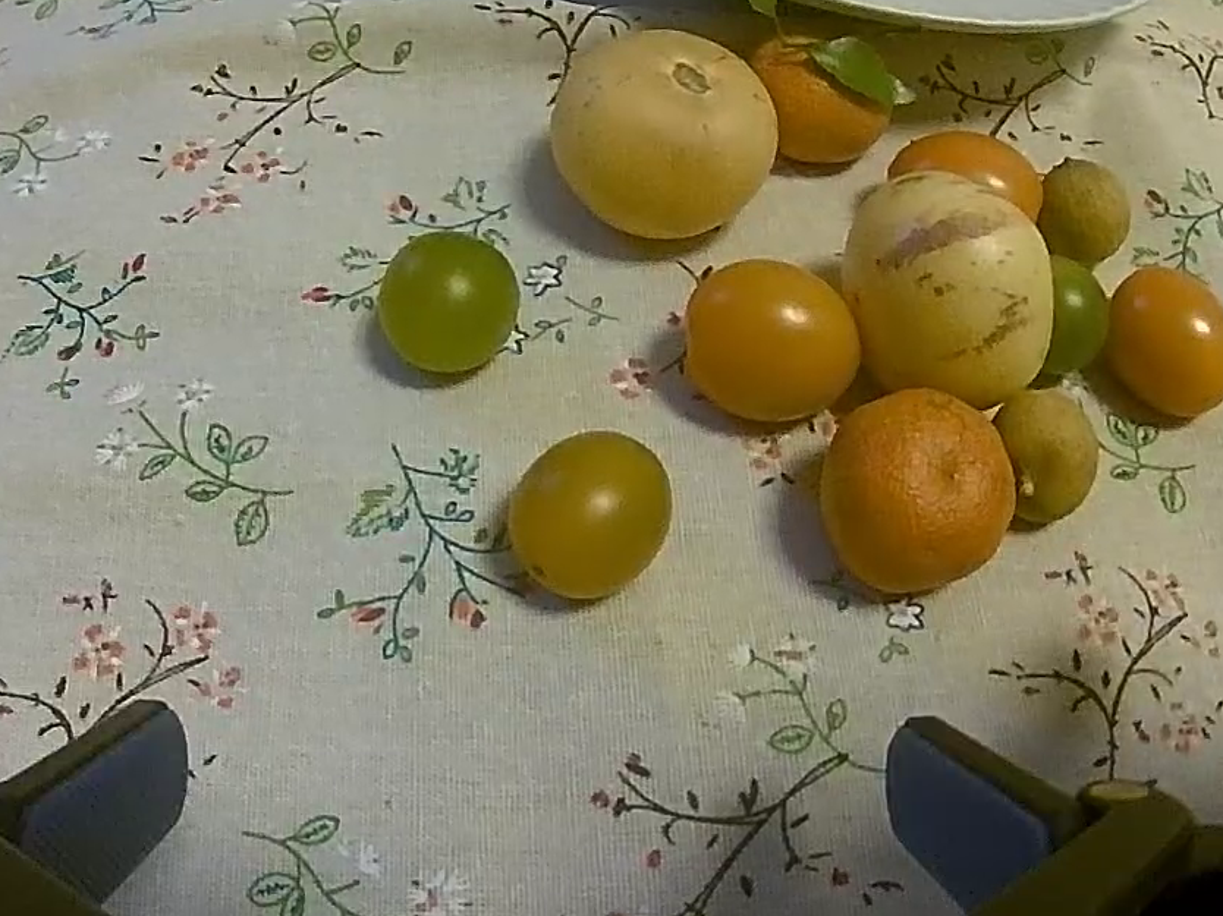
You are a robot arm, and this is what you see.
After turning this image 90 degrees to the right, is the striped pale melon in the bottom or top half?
bottom
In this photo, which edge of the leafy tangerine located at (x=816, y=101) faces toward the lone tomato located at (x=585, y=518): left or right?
left
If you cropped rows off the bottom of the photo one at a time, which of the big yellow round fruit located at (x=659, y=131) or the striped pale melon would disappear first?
the striped pale melon
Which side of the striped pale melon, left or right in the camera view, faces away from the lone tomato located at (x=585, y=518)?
right
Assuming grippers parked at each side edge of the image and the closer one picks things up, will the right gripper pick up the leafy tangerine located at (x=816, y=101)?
yes
